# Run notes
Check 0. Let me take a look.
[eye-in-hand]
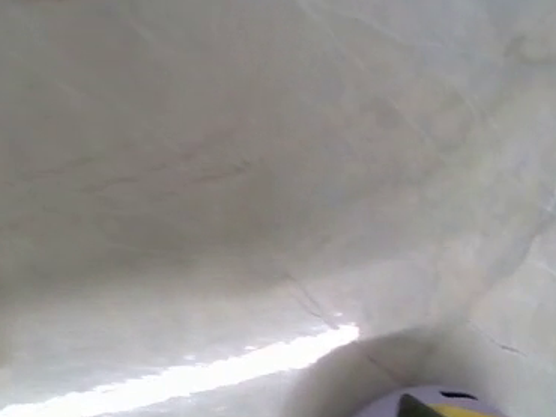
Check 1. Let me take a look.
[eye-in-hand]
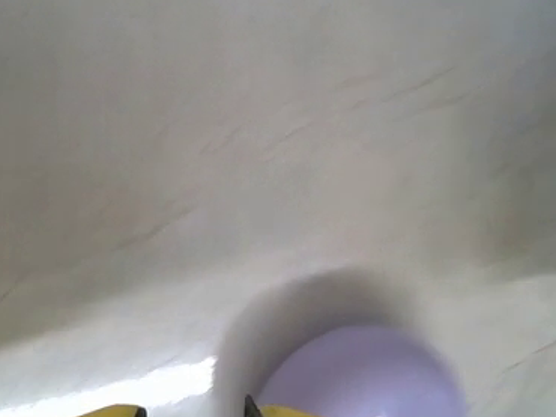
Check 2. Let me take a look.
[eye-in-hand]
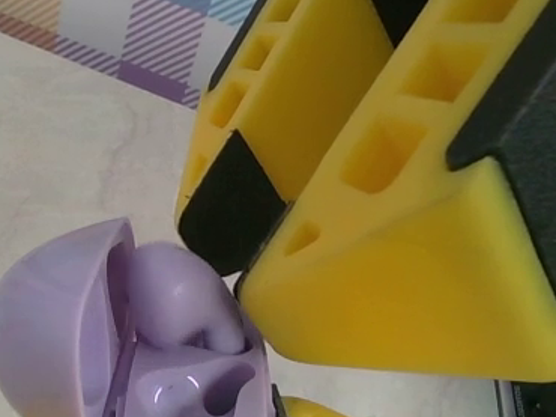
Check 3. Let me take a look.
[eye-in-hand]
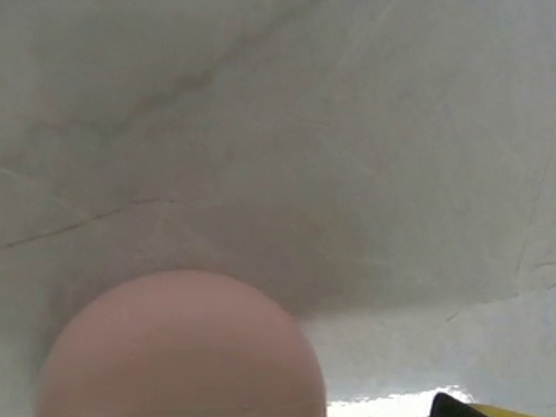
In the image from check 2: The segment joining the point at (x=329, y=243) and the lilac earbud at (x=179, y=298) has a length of 25 millimetres.
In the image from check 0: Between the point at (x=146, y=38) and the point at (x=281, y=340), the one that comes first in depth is the point at (x=146, y=38).
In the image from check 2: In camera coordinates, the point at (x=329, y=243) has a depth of 73 millimetres.
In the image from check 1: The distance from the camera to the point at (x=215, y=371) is 123 millimetres.
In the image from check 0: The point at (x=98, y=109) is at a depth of 95 millimetres.
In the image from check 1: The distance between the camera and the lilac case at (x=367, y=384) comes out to 122 millimetres.
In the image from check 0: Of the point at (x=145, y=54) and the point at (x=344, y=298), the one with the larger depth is the point at (x=344, y=298).
